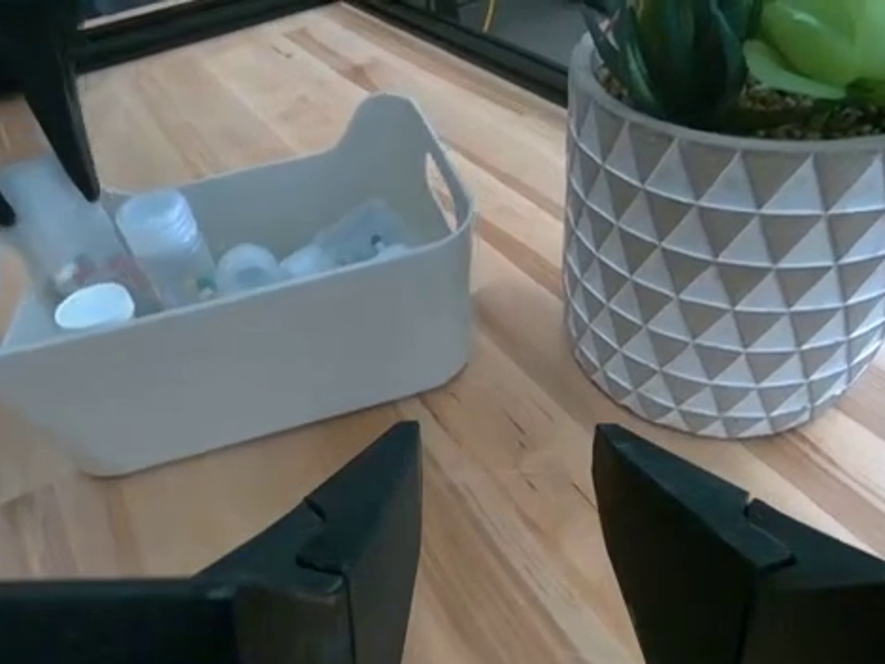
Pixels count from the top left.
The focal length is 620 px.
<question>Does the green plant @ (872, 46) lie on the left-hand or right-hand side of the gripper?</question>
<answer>right</answer>
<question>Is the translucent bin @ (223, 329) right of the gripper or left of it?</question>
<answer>left</answer>
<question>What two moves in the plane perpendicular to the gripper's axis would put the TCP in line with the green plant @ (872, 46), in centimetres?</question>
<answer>9.0 centimetres to the right, then 7.1 centimetres up</answer>
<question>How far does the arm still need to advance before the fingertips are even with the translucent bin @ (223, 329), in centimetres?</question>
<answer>~9.8 centimetres</answer>
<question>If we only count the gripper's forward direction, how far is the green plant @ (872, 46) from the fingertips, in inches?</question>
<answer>~2.7 inches</answer>
